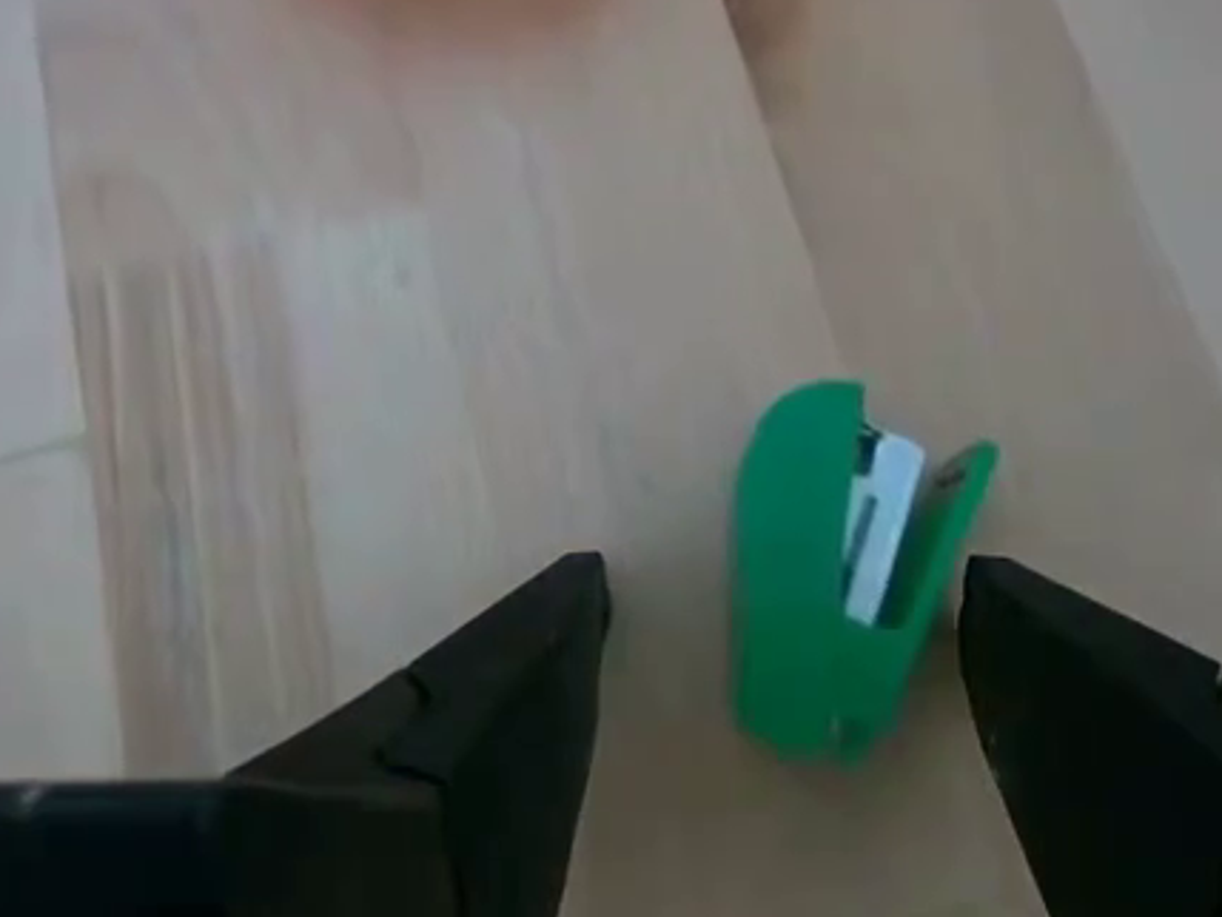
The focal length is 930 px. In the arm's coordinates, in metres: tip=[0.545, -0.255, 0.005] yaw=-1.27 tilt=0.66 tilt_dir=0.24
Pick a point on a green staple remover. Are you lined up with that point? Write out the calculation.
Green staple remover: pixel (830, 570)
Where the gripper would land if lowered vertically: (773, 583)
Gap right in the picture ~ 0.003 m
Gap up in the picture ~ -0.001 m
Picture right, in the arm's axes = (cos(yaw), sin(yaw)) = (cos(-1.27), sin(-1.27)) = (0.296, -0.955)
Picture up, in the arm's axes = (-sin(yaw), cos(yaw)) = (0.955, 0.296)
Move = gap right * picture right + gap up * picture up = 0.003 * (0.296, -0.955) + (-0.001) * (0.955, 0.296) = (0.000, -0.003) m
New position = tip + move = (0.545, -0.255) + (0.000, -0.003) = (0.545, -0.258) m
Distance to move = sqrt(0.000**2 + (-0.003)**2) = 0.003 m
Lined up (within 0.02 m)? 0.003 < 0.02, so yes
